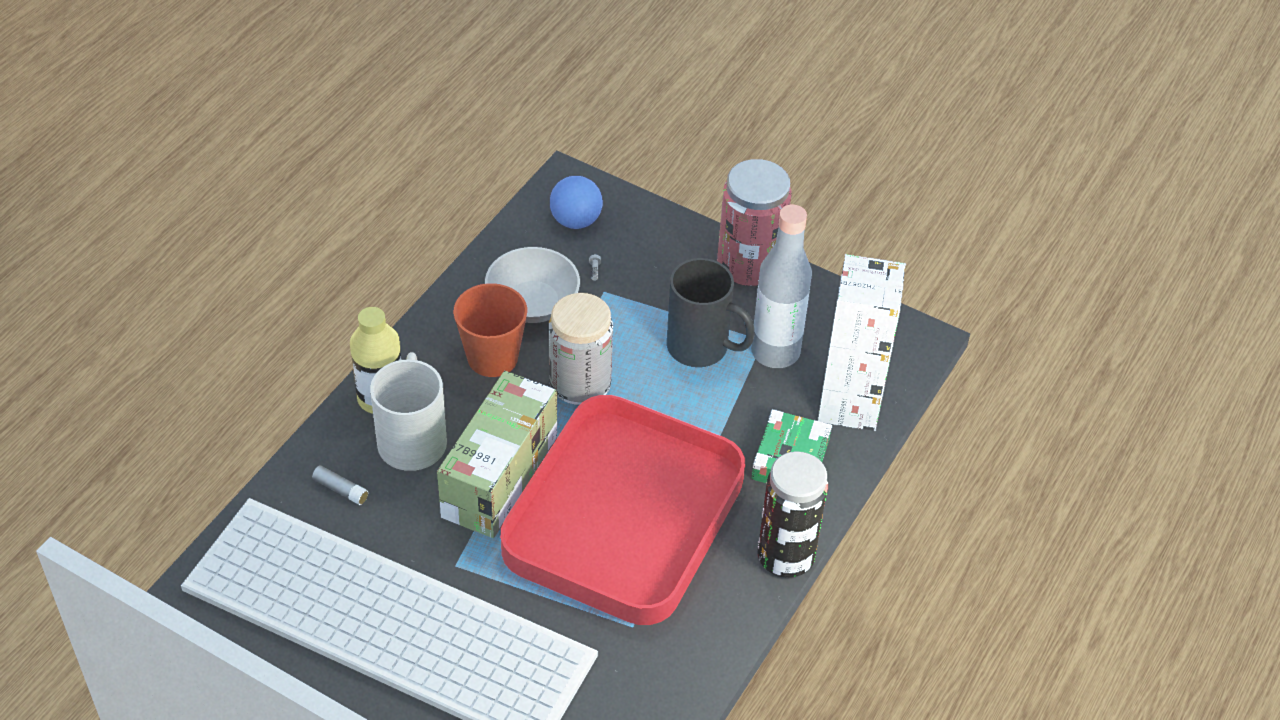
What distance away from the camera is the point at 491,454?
204.0 centimetres

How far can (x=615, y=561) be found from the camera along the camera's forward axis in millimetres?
2055

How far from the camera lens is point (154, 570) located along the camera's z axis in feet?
9.517

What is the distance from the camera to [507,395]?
2094 millimetres

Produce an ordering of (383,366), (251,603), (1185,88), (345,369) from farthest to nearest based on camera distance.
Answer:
(1185,88)
(345,369)
(383,366)
(251,603)

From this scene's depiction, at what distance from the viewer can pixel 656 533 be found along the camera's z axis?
2081 millimetres

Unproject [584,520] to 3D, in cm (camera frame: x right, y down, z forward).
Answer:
(-6.2, 17.9, 208.9)

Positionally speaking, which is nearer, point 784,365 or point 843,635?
point 784,365

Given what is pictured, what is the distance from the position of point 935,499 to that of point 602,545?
1.095 m

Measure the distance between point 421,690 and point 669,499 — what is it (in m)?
0.364

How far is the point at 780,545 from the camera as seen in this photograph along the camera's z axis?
2003 millimetres

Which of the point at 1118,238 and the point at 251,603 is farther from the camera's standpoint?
the point at 1118,238

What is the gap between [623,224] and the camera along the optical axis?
7.853 feet

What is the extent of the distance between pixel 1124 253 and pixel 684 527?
160.1 cm

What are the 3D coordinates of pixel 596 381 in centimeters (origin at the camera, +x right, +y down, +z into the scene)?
(-5.0, 2.5, 216.8)

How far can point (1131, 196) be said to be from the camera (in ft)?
11.481

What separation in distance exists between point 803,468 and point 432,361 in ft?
1.690
